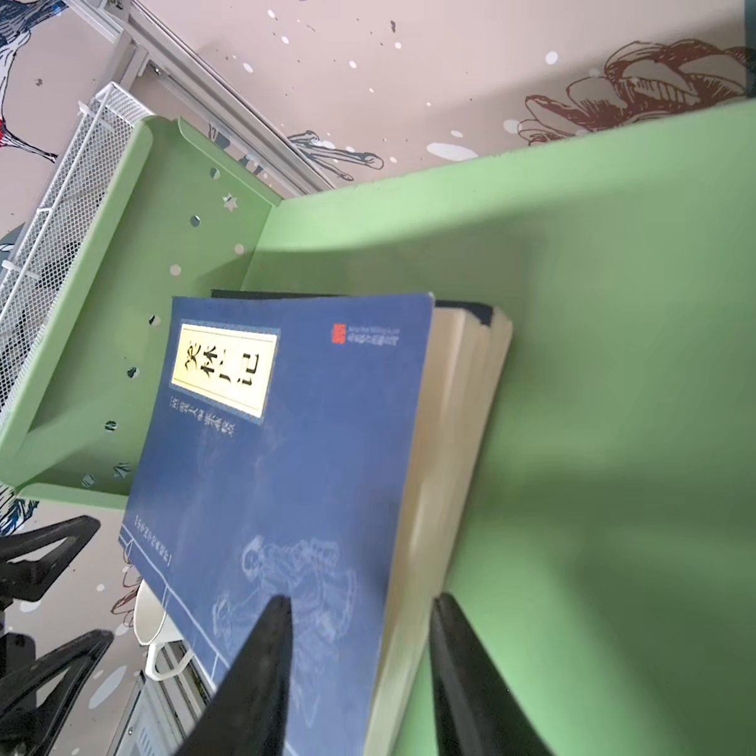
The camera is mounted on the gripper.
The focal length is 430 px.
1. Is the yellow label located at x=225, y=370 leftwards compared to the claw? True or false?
True
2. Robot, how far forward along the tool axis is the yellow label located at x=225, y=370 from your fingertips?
0.101 m
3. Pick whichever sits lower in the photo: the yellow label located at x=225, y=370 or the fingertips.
The fingertips
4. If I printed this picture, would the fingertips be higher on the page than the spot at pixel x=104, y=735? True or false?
True
